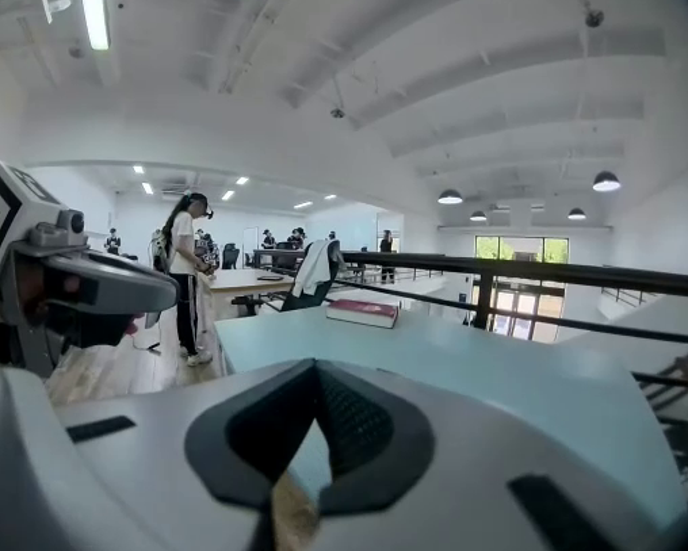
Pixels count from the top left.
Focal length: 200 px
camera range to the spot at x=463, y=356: 55.4 cm
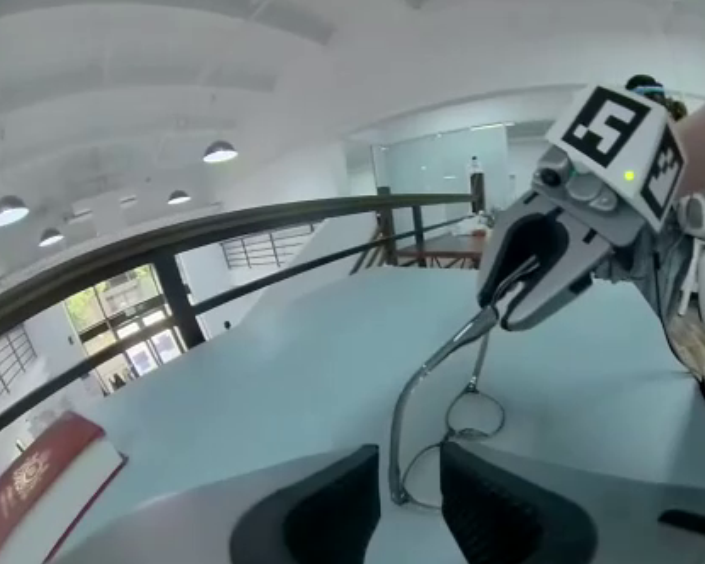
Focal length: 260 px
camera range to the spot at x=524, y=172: 447.9 cm
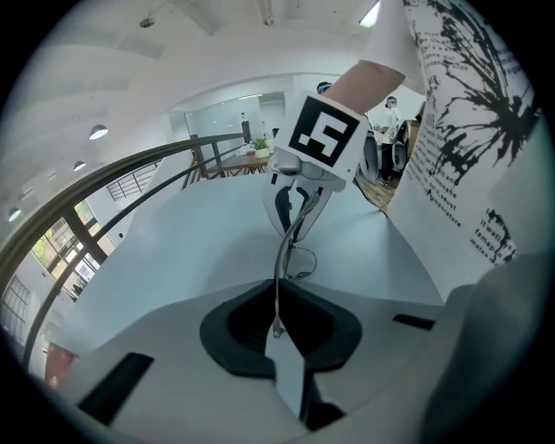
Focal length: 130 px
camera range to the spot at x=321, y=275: 19.0 cm
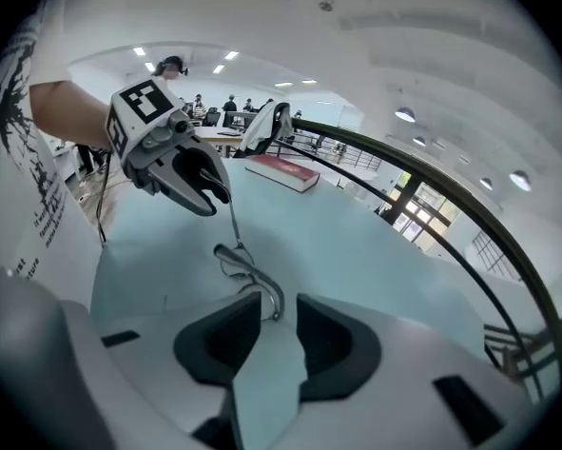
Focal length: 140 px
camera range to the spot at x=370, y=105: 344.4 cm
